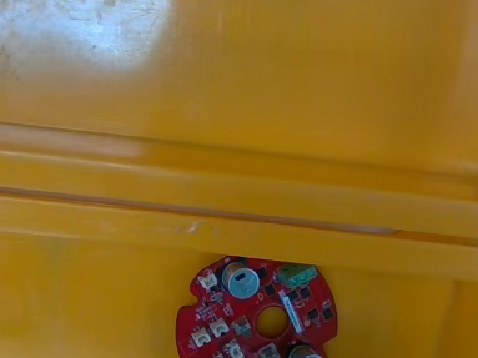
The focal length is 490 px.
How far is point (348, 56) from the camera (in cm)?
23.7
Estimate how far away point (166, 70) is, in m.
0.238
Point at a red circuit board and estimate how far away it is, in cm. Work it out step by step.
Pixel: (313, 308)
Edges: (176, 324), (329, 339)
Size in pixels = sqrt((329 - 176)^2 + (339 - 324)^2) = 154 px
True size ≈ 8.8 cm
Depth = focal length * true size / size in pixels = 490 * 8.8 / 154 = 28.0 cm
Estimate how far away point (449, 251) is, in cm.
19.8
